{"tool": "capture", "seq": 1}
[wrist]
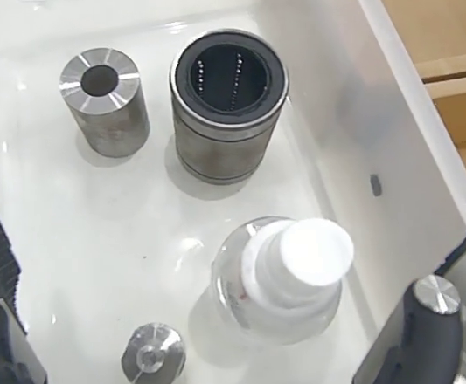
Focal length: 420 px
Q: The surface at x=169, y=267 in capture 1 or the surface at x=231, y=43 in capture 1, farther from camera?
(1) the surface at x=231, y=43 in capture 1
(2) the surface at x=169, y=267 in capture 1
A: (2)
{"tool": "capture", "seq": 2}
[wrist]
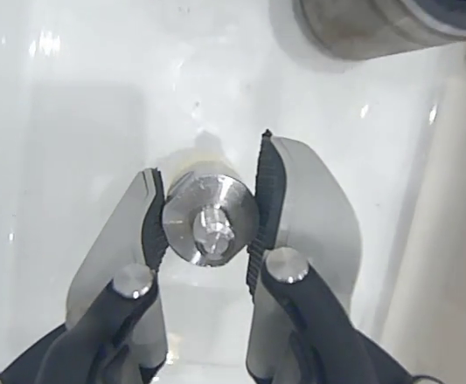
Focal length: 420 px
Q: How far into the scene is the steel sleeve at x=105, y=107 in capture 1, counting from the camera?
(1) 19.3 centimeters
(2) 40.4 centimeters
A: (1)
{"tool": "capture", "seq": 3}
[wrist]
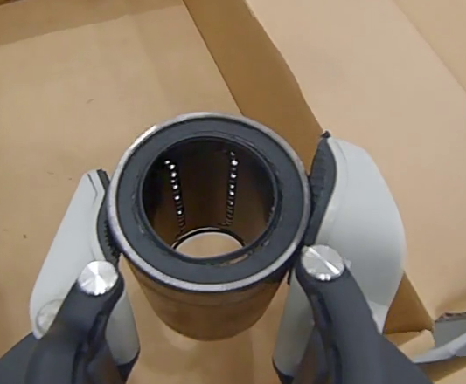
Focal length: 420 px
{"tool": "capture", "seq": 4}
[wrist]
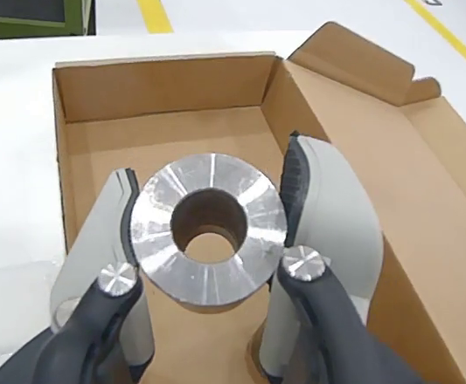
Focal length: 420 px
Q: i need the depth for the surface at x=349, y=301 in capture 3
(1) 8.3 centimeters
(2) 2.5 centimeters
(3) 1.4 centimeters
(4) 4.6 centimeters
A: (1)
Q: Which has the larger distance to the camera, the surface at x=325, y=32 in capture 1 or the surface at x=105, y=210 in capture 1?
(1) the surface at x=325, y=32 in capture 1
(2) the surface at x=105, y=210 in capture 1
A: (2)
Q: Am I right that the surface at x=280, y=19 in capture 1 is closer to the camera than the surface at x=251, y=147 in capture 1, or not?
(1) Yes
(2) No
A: (2)
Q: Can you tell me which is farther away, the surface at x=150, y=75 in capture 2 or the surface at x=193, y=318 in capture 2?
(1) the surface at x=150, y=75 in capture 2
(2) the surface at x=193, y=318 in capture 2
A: (2)
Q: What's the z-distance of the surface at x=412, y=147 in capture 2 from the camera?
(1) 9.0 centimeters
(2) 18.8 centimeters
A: (2)
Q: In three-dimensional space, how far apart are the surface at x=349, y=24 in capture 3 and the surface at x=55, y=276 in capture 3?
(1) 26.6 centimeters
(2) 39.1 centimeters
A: (1)
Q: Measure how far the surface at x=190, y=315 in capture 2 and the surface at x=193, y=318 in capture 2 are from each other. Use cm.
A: 0.2 centimeters.
